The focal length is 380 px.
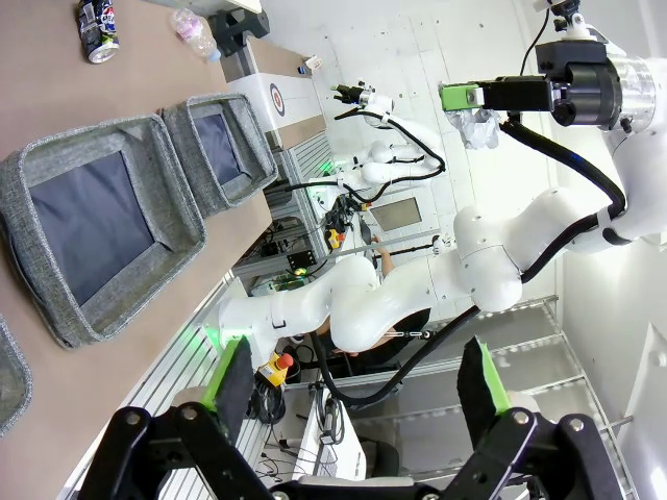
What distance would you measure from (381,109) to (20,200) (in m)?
1.72

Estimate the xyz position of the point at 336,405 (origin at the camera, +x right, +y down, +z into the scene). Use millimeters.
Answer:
(-4, 510, 1224)

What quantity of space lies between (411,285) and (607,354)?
9.253 ft

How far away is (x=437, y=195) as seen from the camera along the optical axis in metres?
3.46

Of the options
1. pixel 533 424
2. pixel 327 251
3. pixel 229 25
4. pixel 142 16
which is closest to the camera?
pixel 533 424

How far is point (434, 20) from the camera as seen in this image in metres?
2.81

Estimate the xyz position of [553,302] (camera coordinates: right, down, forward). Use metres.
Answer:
(2.422, 0.517, 3.737)

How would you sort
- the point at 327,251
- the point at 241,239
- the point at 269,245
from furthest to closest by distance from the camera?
the point at 269,245, the point at 327,251, the point at 241,239

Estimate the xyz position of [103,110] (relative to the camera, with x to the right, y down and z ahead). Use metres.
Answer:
(-0.353, -0.220, 0.467)

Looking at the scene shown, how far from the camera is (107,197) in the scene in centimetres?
45.9

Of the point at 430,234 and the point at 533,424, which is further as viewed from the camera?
the point at 430,234

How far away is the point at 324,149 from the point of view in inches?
102.94

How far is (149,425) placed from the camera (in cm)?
9.0

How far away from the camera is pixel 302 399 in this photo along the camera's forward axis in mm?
1219

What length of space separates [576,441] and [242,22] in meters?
3.52

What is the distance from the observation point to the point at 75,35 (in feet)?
1.31

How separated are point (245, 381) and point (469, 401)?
3.19 inches

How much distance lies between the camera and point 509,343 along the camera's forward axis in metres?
3.56

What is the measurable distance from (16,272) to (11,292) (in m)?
0.02

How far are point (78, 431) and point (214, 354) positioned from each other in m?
0.54

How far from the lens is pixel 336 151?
123.89 inches

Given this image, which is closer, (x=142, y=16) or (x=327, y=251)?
(x=142, y=16)

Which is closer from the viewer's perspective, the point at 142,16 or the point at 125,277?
the point at 125,277
